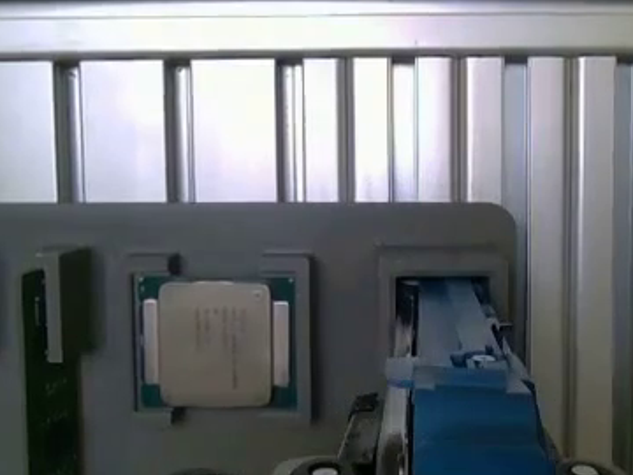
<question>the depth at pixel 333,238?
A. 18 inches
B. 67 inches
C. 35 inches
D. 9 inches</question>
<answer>D.</answer>
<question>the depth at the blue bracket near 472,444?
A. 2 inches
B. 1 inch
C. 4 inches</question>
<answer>C.</answer>
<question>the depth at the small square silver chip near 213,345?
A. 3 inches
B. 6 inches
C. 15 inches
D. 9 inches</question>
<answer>D.</answer>
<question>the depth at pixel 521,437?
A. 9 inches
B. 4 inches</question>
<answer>B.</answer>
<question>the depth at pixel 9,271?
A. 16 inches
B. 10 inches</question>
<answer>B.</answer>
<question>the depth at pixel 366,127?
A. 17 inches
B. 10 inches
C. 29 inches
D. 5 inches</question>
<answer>B.</answer>
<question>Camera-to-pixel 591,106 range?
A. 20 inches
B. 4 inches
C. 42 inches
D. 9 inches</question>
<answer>D.</answer>
